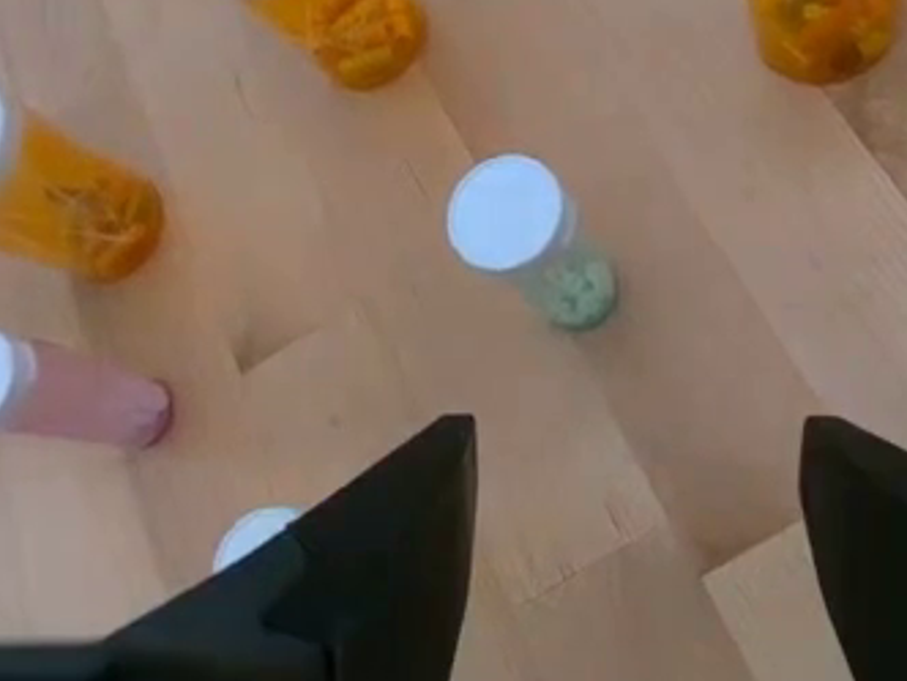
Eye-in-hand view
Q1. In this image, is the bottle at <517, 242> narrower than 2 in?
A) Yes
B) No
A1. A

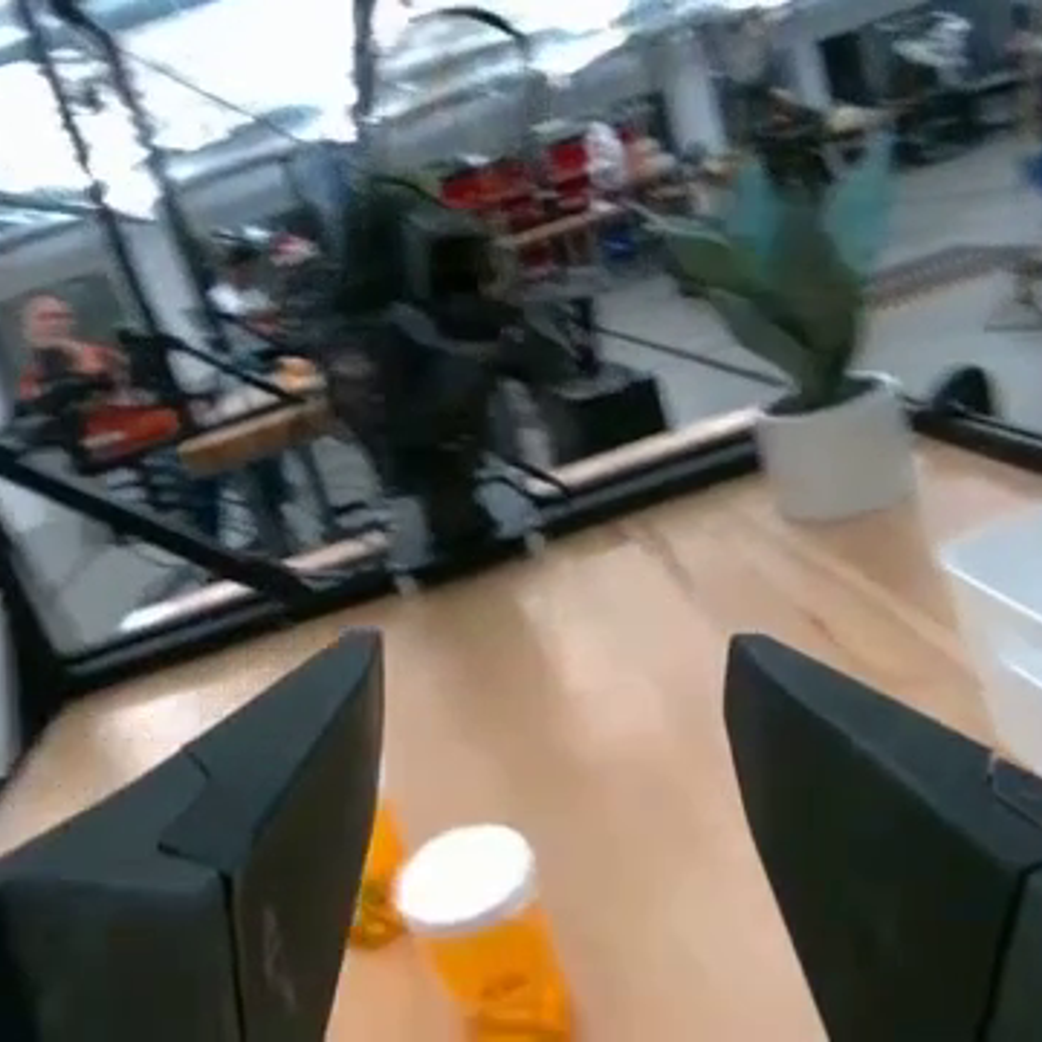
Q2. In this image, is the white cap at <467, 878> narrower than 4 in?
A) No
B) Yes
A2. B

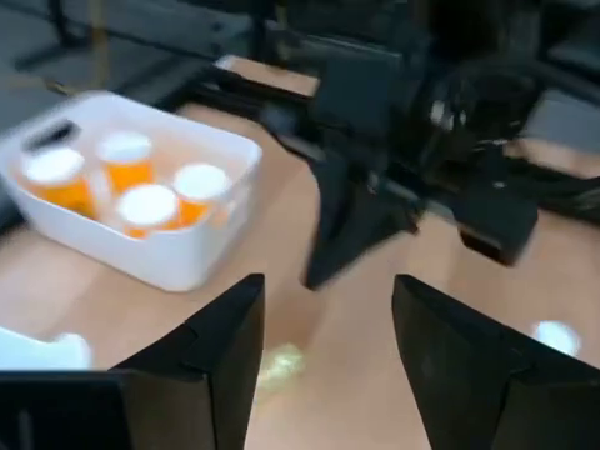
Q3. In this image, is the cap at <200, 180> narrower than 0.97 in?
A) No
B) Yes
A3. A

